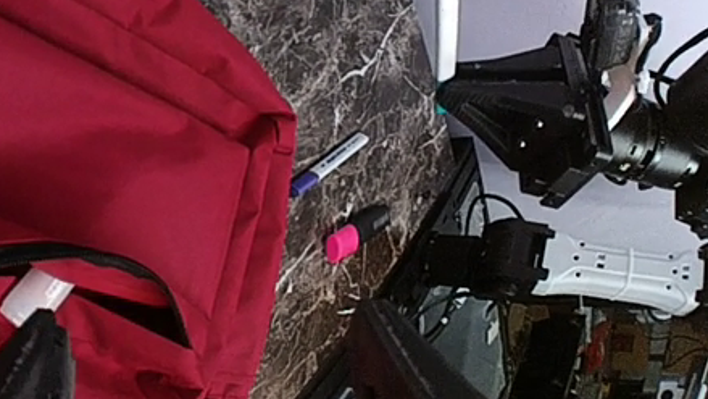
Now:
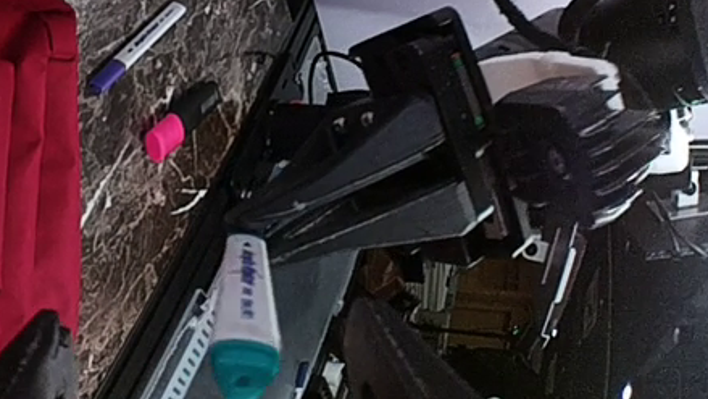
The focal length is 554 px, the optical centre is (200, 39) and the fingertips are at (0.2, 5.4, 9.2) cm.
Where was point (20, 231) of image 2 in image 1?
[231, 279]
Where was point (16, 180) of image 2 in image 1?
[236, 238]
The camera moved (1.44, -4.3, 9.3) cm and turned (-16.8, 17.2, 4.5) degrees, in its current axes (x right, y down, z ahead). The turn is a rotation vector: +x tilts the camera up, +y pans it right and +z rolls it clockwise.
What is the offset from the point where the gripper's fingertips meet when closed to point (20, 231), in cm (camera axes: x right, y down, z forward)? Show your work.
Match in image 1: (231, 279)
Lens distortion: noticeable, but triangulation still works here
Without the rotation = (231, 279) rotated by (16.8, -17.2, -4.5) degrees = (77, 109)
Shift in y = 109 - 231 = -122 px
Pixels from centre = 109 - 39 = 70 px
Depth = (focal length * move down - pixels from centre * move ahead) / shift = (554 * (-4.3) - 70 * 9.3) / (-122) = (-2382.2 - 651) / (-122) = -3033.2 / (-122) = 24.9 cm
Right of the camera ≈ -8.7 cm
Down from the camera ≈ 9.3 cm
Offset = (right, down, depth) - fingertips = (-8.7, 9.3, 24.9) - (0.2, 5.4, 9.2) = (-8.9, 3.9, 15.7) cm
Between the fingers? no
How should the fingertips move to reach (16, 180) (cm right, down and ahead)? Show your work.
Match in image 1: (236, 238)
Lens distortion: noticeable, but triangulation still works here
Without the rotation = (236, 238) rotated by (16.8, -17.2, -4.5) degrees = (78, 72)
Shift in y = 72 - 180 = -108 px
Pixels from centre = 72 - 39 = 33 px
Depth = (focal length * move down - pixels from centre * move ahead) / shift = (554 * (-4.3) - 33 * 9.3) / (-108) = (-2382.2 - 306.9) / (-108) = -2689.1 / (-108) = 24.9 cm
Right of the camera ≈ -8.8 cm
Down from the camera ≈ 6.7 cm
Offset = (right, down, depth) - fingertips = (-8.8, 6.7, 24.9) - (0.2, 5.4, 9.2) = (-9.0, 1.3, 15.7) cm
Between the fingers? no
